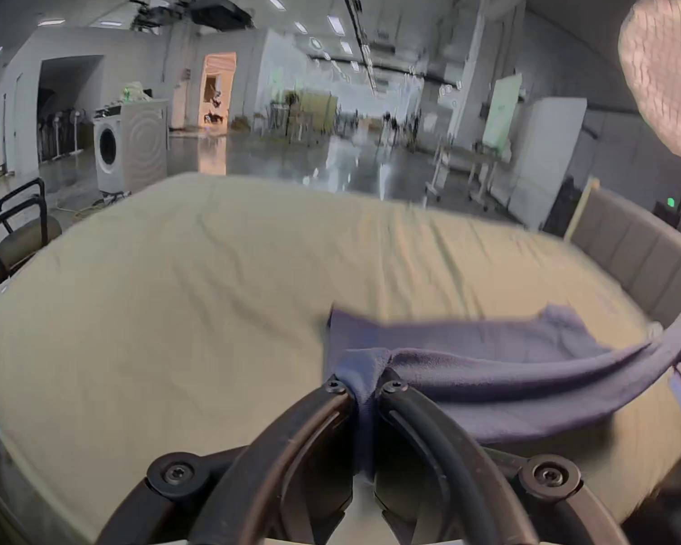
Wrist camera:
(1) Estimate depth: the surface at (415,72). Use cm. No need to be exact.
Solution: 549
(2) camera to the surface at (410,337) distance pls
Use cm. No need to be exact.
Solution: 39
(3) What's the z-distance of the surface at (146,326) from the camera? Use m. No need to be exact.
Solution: 0.33
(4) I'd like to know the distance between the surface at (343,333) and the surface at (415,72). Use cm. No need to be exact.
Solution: 783
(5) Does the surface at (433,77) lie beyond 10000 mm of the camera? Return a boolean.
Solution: False
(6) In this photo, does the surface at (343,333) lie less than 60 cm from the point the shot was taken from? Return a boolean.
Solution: True
